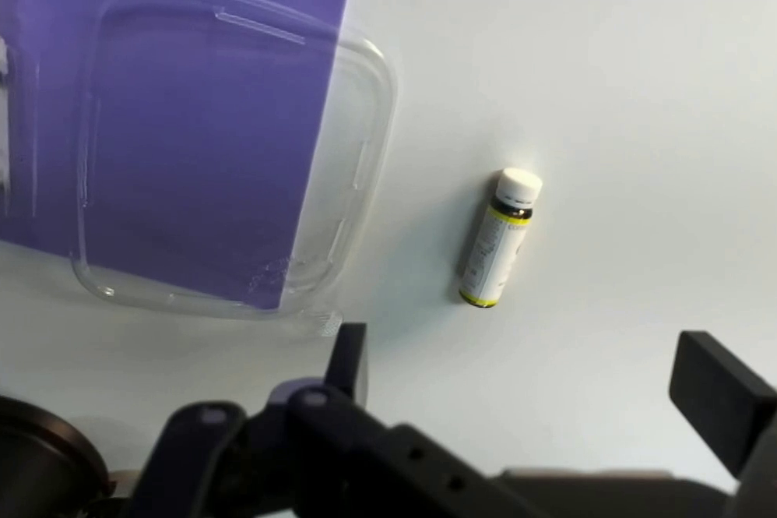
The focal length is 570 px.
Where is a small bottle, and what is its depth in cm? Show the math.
Location: (497, 240)
Opposite edges: (471, 304), (524, 171)
Size in the image = sqrt((524 - 471)^2 + (304 - 171)^2) = 143 px
Physical size: about 8.3 cm
Depth = focal length * physical size / size in the image = 570 * 8.3 / 143 = 33.1 cm
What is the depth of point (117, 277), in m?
0.34
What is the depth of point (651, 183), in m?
0.31
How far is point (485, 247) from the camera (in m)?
0.32
